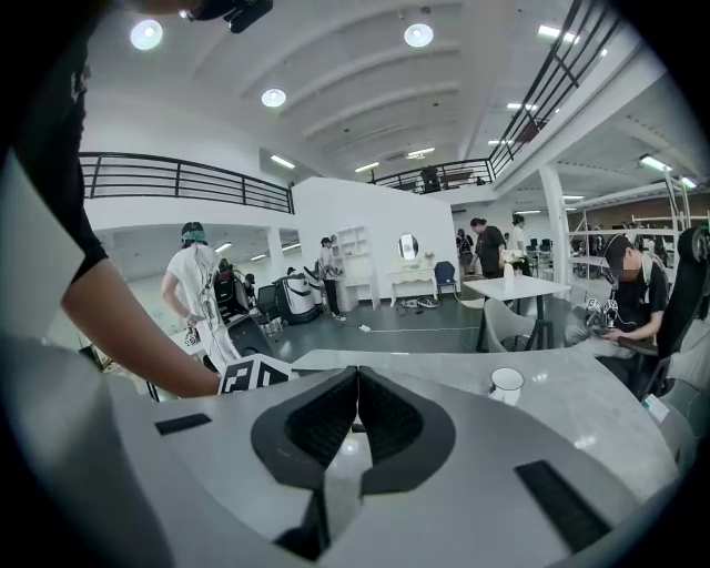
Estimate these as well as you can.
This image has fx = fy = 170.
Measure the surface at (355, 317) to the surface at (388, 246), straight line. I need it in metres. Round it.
Around 1.73 m, point to point.

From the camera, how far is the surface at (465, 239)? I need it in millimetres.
Its depth is about 4730 mm.

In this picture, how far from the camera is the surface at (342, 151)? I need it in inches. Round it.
Roughly 230 in from the viewpoint.

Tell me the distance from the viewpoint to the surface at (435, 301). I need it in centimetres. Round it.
About 322 cm from the camera.

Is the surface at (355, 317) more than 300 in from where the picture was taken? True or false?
false

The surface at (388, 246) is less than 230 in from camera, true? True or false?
true

